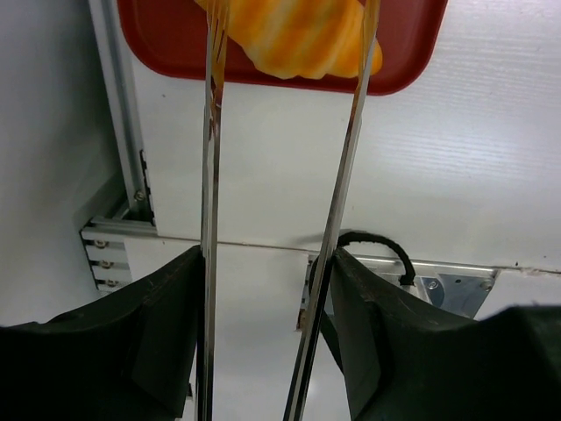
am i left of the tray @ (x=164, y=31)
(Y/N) N.
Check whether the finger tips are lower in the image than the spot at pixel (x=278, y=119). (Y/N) Y.
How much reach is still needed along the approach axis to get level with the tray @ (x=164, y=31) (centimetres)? ~18.0 centimetres.
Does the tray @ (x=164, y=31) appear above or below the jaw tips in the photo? Above.
